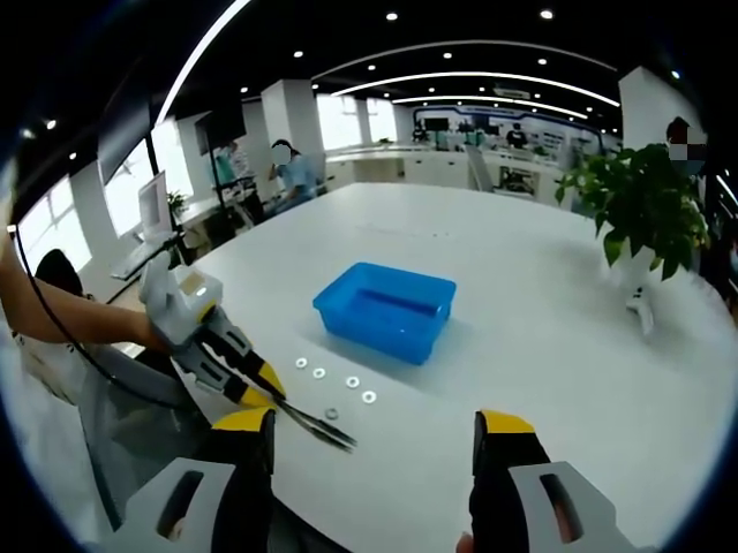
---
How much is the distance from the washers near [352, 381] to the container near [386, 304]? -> 0.143m
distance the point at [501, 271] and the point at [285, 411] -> 0.436m or so.
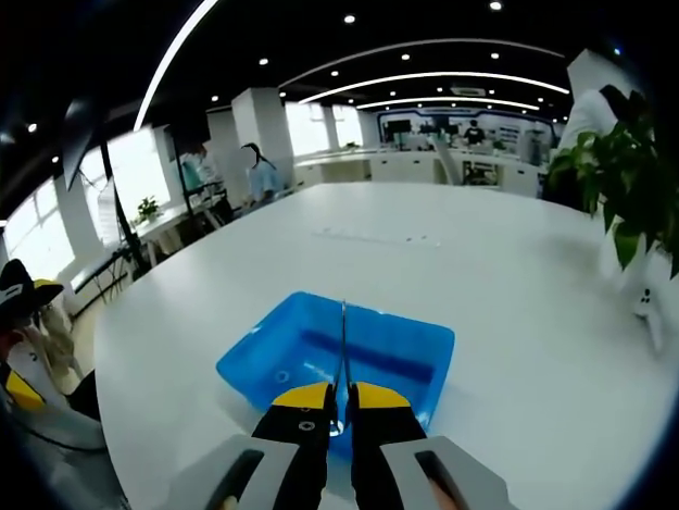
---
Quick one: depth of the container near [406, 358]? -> About 0.188m.
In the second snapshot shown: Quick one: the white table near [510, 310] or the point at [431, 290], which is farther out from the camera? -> The point at [431, 290] is farther.
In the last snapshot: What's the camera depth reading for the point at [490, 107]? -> Looks like 3.529m.
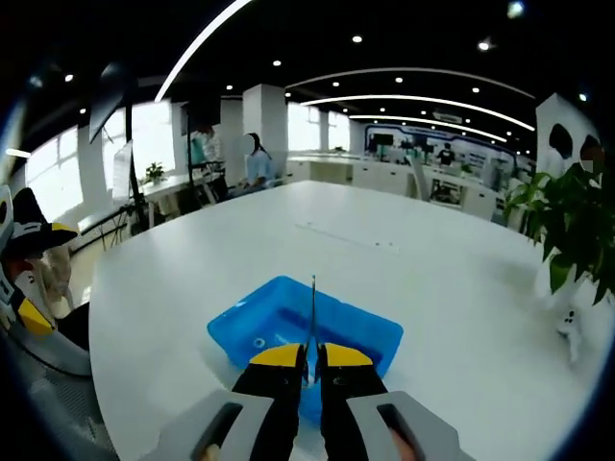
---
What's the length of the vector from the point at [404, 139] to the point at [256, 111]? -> Approximately 3.949m.
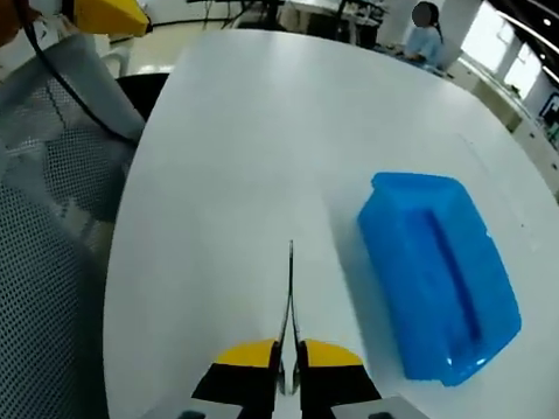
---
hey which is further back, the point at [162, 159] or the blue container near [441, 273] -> The farther one is the point at [162, 159].
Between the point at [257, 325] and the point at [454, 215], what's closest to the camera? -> Looks like the point at [257, 325].
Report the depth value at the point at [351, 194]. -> Looks like 0.233m.
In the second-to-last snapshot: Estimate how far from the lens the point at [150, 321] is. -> It's roughly 0.228m from the lens.
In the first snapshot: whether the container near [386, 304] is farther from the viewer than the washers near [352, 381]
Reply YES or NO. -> YES.
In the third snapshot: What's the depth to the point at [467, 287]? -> Depth: 0.291m.
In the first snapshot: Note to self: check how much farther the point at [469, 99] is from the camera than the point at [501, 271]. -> It's 3.501m deeper.
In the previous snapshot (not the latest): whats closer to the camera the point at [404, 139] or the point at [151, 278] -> It's the point at [151, 278].
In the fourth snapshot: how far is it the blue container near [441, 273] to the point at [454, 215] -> The distance is about 0.062m.
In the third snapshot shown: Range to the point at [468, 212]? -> The depth is 1.837m.
